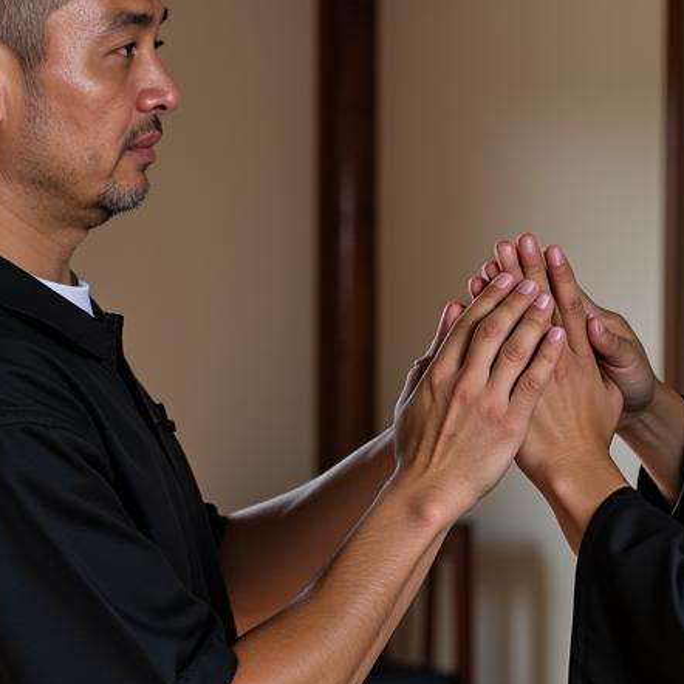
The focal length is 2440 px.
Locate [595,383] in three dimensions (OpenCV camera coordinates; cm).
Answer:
(23, 4, 221)

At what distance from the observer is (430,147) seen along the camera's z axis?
645 centimetres

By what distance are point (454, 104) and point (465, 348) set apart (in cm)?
429

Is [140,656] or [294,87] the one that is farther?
[294,87]

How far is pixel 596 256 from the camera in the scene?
6.05 m

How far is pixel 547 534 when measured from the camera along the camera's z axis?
606cm

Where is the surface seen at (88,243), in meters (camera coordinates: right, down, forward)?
(-0.61, -0.24, 5.97)

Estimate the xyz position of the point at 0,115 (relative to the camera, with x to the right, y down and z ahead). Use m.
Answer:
(-0.28, -0.19, 2.05)

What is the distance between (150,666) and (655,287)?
420cm

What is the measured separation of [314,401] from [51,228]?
4.46 metres

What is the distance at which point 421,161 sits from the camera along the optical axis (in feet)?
21.3

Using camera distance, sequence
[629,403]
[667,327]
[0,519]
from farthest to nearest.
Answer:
1. [667,327]
2. [629,403]
3. [0,519]

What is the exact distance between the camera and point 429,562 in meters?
2.07

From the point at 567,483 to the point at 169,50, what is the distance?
4.20 metres

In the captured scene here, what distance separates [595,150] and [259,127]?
3.02ft

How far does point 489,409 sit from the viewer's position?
2.12 meters

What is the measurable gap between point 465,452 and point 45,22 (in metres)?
0.50

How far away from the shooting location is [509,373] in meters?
2.15

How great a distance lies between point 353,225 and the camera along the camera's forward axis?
6.50m

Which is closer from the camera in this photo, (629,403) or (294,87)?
(629,403)

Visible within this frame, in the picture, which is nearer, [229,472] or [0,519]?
[0,519]

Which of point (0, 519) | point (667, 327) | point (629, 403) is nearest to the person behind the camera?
point (0, 519)

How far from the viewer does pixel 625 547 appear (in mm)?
2042
